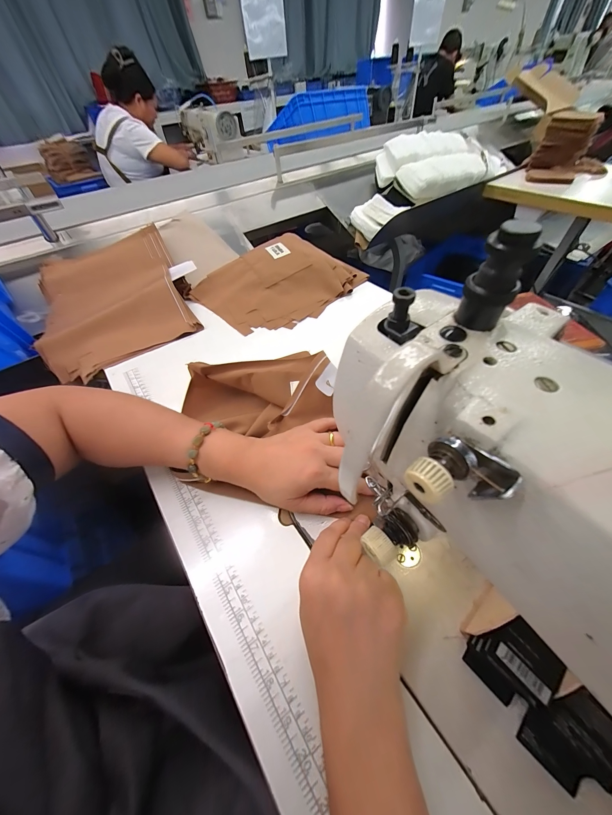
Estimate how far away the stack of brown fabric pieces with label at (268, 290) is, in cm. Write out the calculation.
Edge pixels: (191, 297), (366, 275)
True span ≈ 37.4 cm
Span in the image = √((366 − 191)² + (297 − 275)²) = 176 px
Focal length ≈ 270 px
Distance = focal length × true span ÷ span in the image = 270 × 37.4 ÷ 176 = 57.4 cm
